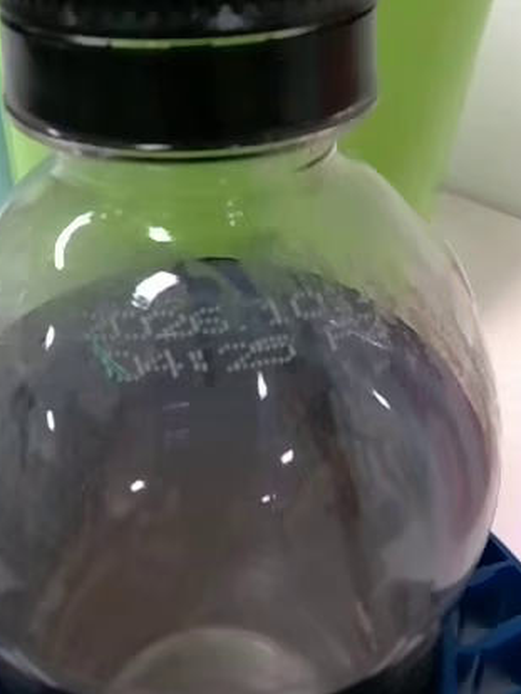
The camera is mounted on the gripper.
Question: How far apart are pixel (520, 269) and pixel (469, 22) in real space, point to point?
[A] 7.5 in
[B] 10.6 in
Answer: [A] 7.5 in

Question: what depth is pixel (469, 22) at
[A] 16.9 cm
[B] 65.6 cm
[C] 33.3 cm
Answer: [A] 16.9 cm

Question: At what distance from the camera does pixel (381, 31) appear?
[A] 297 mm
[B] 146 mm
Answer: [B] 146 mm

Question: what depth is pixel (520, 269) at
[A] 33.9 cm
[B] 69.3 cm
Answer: [A] 33.9 cm

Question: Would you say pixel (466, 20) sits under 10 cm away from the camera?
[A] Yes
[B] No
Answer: [B] No

